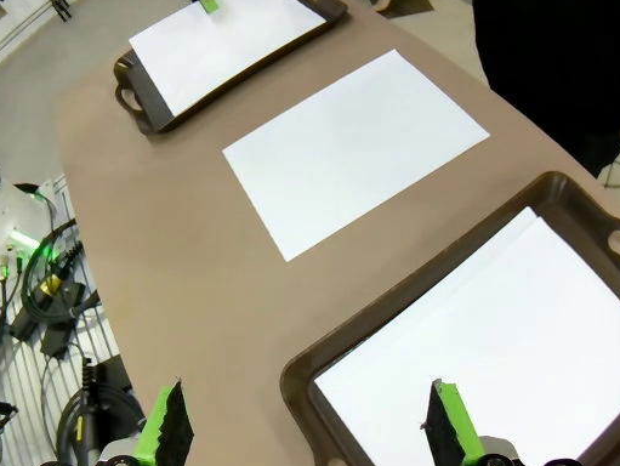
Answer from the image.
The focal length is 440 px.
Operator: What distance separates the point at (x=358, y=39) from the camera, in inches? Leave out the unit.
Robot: 24.8
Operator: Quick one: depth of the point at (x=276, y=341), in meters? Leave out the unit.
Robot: 0.460
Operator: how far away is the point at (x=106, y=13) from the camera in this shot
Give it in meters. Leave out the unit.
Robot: 2.651
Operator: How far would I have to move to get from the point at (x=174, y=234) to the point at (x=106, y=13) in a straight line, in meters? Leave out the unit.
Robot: 2.897
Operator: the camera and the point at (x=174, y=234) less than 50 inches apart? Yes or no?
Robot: yes
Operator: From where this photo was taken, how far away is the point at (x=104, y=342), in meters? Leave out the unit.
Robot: 0.687
